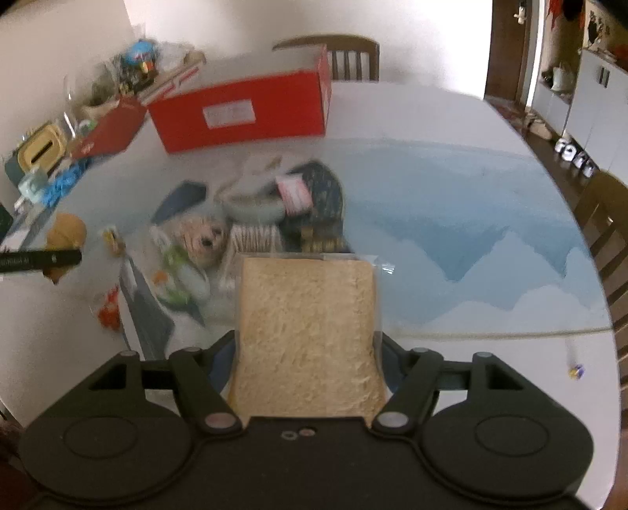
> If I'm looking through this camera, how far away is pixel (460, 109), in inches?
~17.2 in.
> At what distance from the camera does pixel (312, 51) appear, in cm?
~44.3 cm.
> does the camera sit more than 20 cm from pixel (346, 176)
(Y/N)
Y.
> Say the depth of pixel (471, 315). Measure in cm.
~21.3 cm.
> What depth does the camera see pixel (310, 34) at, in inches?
~36.6 in.
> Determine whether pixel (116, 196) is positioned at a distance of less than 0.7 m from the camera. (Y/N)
Y.
